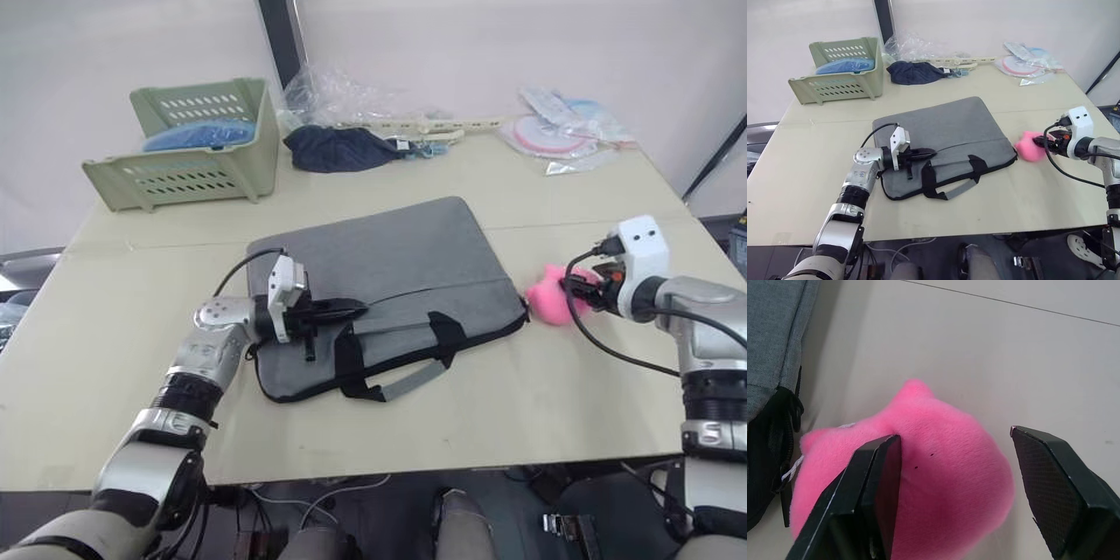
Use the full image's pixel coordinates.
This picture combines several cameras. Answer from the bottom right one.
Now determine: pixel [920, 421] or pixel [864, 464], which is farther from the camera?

pixel [920, 421]

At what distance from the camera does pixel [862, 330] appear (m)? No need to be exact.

0.18

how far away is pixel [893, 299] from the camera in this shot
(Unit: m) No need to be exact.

0.19

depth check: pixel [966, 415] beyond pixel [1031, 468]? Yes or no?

yes

